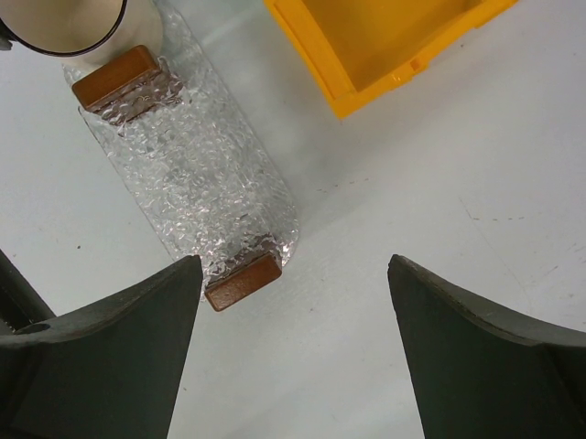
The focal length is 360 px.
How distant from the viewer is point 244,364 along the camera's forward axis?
1.196 ft

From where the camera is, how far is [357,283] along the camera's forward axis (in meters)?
0.356

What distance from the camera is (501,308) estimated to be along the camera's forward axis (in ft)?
0.289

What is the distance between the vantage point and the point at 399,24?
1.058 feet

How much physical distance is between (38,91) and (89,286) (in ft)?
0.610

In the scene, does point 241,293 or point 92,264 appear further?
point 92,264

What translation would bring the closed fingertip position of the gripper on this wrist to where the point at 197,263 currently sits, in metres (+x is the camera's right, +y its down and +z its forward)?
(-0.039, 0.000, -0.005)

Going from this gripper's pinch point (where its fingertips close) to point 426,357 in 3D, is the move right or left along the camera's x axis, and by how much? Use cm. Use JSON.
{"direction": "right", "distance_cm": 4.0}

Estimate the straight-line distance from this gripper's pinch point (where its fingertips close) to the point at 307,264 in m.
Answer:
0.205

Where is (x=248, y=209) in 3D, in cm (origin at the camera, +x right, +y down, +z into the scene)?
(-3.7, -0.9, 27.3)

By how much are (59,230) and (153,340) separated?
0.306 meters

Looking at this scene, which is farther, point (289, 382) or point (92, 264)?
point (289, 382)

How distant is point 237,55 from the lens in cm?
32.3

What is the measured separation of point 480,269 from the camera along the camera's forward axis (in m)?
0.359

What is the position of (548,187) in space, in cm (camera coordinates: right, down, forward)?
(24.7, -3.5, 34.9)

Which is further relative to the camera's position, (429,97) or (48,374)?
(429,97)

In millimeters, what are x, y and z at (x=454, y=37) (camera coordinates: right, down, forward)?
(114, -135, 257)

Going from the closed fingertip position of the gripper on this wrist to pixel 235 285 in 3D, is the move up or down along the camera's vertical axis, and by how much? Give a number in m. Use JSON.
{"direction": "down", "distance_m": 0.031}

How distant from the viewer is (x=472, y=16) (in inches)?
9.95

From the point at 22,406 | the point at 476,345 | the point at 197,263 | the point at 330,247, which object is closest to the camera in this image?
the point at 22,406

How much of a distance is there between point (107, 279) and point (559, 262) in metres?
0.453

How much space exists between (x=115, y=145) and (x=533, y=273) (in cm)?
40.3

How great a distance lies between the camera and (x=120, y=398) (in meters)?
0.082

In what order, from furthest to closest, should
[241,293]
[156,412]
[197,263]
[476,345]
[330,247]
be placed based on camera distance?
[330,247]
[241,293]
[197,263]
[156,412]
[476,345]

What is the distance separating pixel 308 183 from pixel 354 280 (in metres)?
0.107

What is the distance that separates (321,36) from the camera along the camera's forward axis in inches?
10.96

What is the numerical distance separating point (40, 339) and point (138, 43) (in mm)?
245
